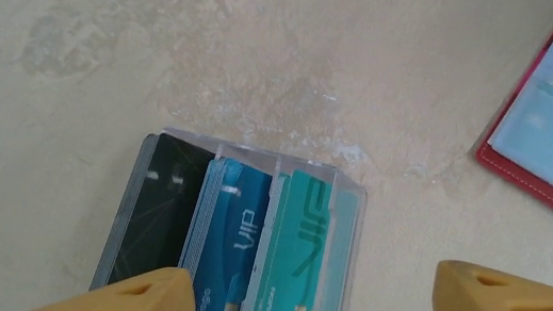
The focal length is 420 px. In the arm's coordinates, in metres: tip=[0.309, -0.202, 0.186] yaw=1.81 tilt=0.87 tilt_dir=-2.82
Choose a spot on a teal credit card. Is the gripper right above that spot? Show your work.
Teal credit card: at (285, 299)
Where the gripper would land: (334, 298)
Error right in the image ≈ -0.025 m
Error up in the image ≈ -0.001 m
Image right, in the arm's axes = (cos(yaw), sin(yaw)) = (cos(1.81), sin(1.81)) = (-0.237, 0.972)
Image up, in the arm's axes = (-sin(yaw), cos(yaw)) = (-0.972, -0.237)
Move = error right × image right + error up × image up = -0.025 × (-0.237, 0.972) + (-0.001) × (-0.972, -0.237) = (0.007, -0.024) m
Target = tip + move = (0.309, -0.202) + (0.007, -0.024) = (0.316, -0.226) m
Distance to move = √(0.007² + (-0.024)²) = 0.025 m
Lined up (within 0.02 m)? 0.025 ≥ 0.02, so no
